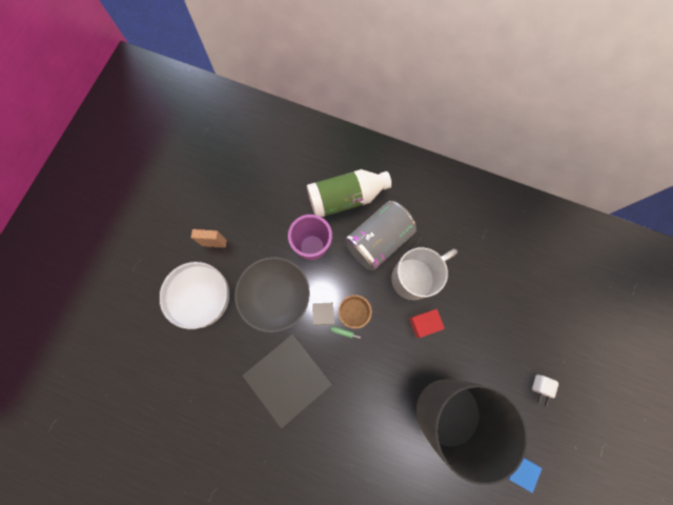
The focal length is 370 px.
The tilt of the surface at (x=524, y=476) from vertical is 90°.
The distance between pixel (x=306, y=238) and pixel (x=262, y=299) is 13.6 centimeters.
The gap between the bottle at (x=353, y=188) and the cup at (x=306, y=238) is 1.9 centimeters.
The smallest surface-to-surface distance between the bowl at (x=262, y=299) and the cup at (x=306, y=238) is 1.7 centimeters.
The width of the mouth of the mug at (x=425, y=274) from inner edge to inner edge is 7.7 centimeters.
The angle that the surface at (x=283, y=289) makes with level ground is 0°.
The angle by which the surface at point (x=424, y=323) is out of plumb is 90°.
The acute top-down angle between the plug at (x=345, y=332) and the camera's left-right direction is 18°.
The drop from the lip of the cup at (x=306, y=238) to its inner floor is 7.9 centimeters.
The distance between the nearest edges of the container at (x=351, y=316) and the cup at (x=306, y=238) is 8.3 centimeters.
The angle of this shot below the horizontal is 77°.
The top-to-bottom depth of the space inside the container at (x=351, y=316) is 2.9 centimeters.
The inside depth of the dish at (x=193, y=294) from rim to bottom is 1.9 centimeters.
